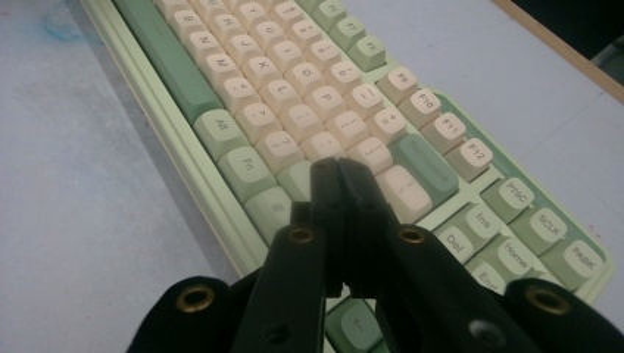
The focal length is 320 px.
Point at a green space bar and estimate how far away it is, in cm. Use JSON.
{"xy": [192, 91], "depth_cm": 15.0}
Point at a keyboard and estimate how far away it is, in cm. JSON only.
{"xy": [274, 90], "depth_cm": 16.1}
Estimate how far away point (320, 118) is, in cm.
16.2
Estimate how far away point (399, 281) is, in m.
0.07
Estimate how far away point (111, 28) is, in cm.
17.0
